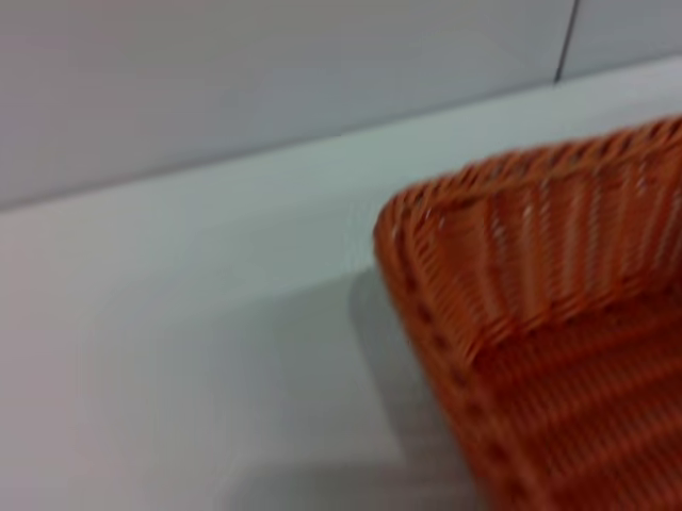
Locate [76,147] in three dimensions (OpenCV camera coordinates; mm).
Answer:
(-154, -66, 391)

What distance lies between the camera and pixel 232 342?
337mm

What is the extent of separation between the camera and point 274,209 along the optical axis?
1.318 ft

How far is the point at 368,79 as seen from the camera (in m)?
0.425

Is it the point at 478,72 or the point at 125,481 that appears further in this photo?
the point at 478,72

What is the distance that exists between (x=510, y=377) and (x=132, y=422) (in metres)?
0.181

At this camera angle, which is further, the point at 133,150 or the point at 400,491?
the point at 133,150

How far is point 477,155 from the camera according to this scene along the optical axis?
428 mm

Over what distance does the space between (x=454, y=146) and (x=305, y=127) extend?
0.101m

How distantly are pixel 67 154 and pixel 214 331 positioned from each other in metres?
0.149

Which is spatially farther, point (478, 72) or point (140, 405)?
point (478, 72)

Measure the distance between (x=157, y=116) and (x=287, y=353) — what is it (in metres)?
0.168

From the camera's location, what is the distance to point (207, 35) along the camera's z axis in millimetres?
366

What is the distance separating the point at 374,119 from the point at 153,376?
0.755 feet

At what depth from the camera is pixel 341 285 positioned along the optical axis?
359mm

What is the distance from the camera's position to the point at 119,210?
0.408m

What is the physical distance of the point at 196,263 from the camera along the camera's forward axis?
1.228 ft

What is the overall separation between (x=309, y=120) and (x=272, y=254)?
0.350ft

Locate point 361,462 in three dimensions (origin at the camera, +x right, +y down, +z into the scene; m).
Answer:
(0.012, 0.092, 0.292)

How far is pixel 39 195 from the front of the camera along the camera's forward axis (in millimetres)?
410

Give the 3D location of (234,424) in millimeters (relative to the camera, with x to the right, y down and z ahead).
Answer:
(-47, 78, 307)
